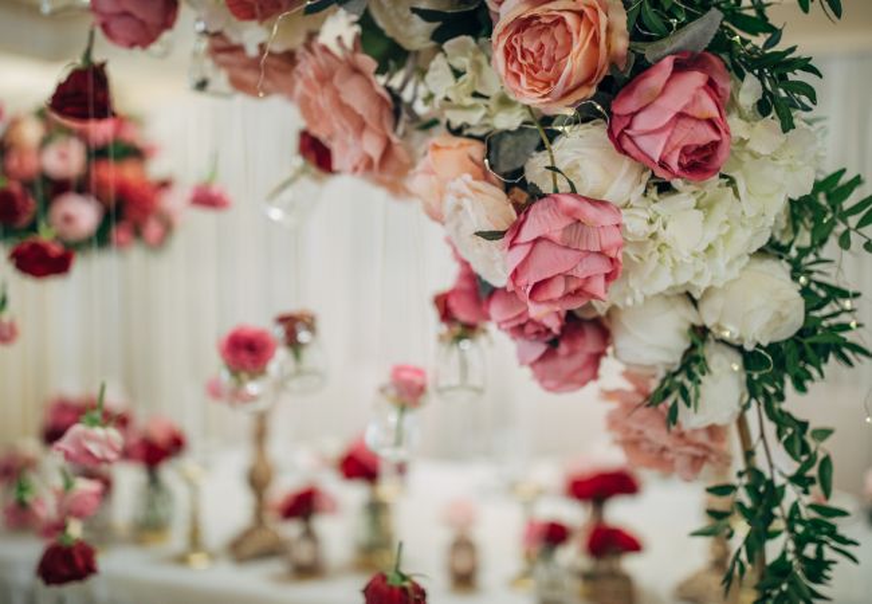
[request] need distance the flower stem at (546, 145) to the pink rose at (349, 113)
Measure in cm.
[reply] ~21.0 centimeters
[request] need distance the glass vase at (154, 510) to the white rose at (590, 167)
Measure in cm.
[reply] ~112.3 centimeters
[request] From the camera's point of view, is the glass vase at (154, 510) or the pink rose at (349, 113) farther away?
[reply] The glass vase
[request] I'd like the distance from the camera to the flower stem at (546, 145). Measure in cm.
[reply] ~89.5 centimeters
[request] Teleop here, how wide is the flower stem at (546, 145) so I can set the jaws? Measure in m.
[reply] ~0.004 meters
